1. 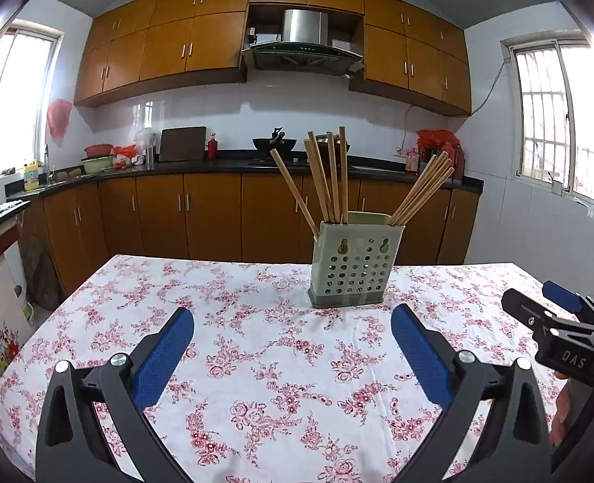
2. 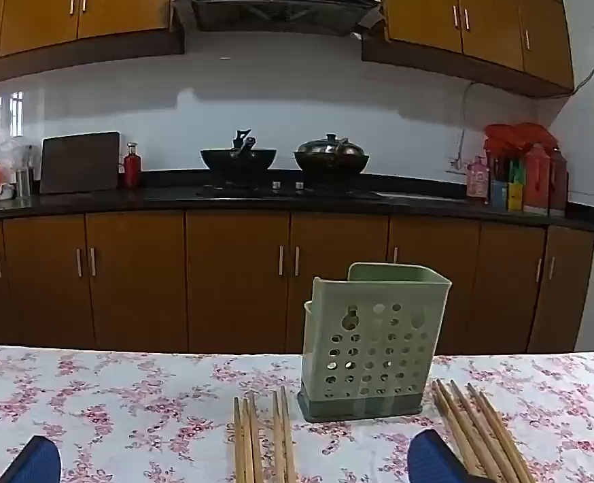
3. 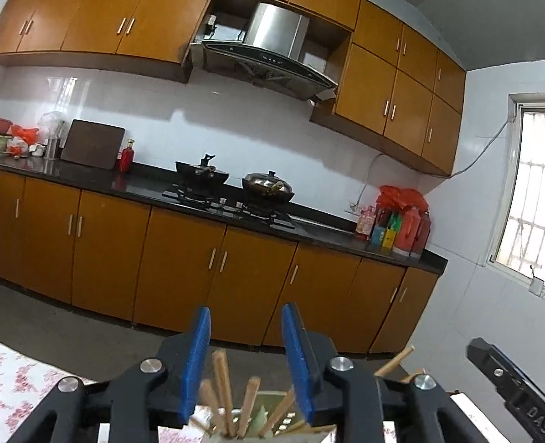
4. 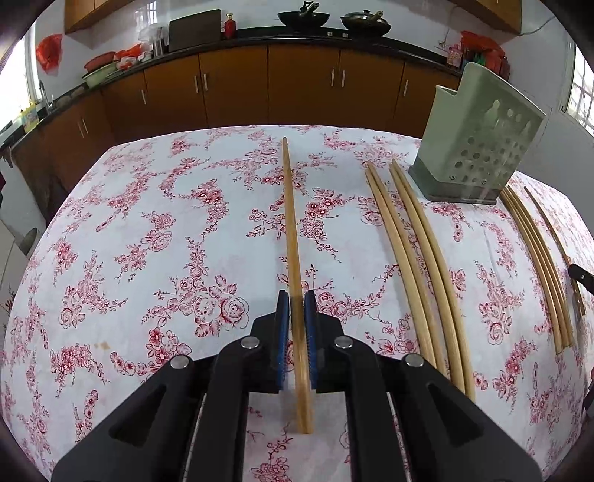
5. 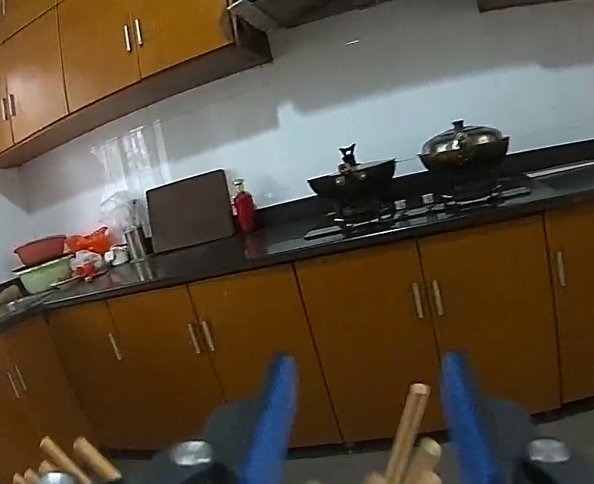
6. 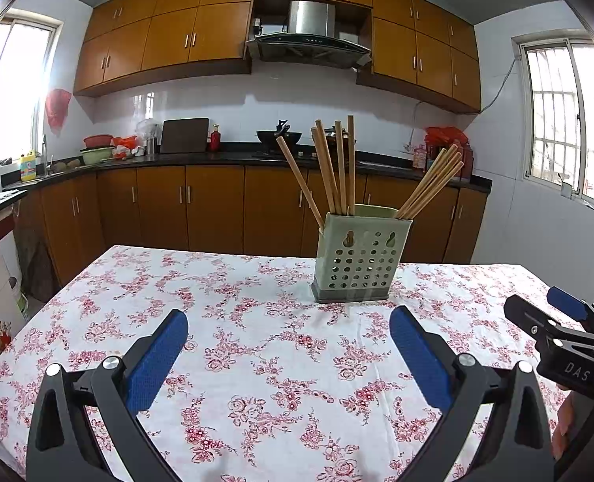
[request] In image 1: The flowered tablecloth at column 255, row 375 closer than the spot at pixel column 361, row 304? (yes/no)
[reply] Yes.
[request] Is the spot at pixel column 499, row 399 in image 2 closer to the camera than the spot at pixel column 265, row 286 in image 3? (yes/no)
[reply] Yes.
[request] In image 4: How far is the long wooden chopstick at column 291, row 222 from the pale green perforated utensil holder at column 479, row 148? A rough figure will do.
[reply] Roughly 0.2 m.
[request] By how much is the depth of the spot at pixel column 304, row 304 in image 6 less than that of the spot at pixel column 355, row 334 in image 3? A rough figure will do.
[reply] 1.3 m.
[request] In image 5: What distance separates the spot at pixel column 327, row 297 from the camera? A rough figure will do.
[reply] Roughly 1.4 m.
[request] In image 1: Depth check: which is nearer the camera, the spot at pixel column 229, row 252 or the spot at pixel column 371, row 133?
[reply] The spot at pixel column 229, row 252.
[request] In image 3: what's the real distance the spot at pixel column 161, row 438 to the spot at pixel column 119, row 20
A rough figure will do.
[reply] Roughly 1.9 m.
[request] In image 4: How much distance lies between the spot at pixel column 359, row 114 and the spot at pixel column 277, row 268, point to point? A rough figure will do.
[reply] Roughly 1.3 m.
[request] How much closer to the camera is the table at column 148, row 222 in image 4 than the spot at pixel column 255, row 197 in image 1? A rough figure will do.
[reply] 1.3 m.
